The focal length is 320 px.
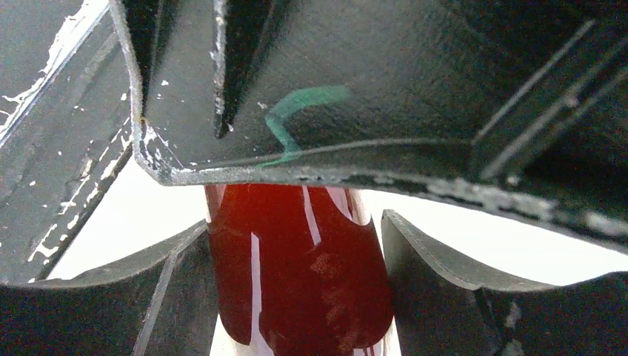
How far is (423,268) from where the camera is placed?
0.076 m

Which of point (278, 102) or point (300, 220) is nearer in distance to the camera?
point (278, 102)

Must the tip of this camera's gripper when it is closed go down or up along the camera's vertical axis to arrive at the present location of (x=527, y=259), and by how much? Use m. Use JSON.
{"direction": "down", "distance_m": 0.058}

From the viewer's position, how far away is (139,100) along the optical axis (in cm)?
7.2

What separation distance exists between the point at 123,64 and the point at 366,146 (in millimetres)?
238

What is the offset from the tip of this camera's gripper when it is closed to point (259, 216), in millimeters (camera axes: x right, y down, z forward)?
(-12, -7, -55)

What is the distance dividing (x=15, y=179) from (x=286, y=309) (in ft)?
0.703

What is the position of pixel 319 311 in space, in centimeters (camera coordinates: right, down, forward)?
(0.0, 3.9, 9.3)

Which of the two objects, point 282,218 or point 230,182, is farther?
point 282,218

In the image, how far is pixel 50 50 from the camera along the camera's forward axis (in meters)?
0.207

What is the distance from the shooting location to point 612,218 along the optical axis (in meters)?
0.030

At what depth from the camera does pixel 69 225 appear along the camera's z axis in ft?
0.680

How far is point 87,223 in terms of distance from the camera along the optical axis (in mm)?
210

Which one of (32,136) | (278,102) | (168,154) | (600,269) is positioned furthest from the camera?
(600,269)

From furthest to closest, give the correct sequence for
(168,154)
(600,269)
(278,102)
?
(600,269)
(168,154)
(278,102)

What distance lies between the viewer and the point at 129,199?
217 millimetres

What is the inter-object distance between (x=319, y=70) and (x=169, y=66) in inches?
1.33

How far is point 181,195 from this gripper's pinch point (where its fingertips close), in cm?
12.0

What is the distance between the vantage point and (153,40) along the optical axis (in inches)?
2.39

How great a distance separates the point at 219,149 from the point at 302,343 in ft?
0.205

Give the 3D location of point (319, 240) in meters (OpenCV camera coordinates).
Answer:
(0.000, 0.019, 0.094)

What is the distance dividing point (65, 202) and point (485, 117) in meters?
0.253

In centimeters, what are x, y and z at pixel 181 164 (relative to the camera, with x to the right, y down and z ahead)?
(-3.2, -0.3, 7.4)

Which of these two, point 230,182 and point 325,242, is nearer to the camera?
point 230,182

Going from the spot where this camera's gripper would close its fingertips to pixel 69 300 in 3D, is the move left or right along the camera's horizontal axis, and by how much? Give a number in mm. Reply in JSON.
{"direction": "left", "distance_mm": 20}

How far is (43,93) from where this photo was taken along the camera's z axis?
205 millimetres

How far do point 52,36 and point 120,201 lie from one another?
0.378ft
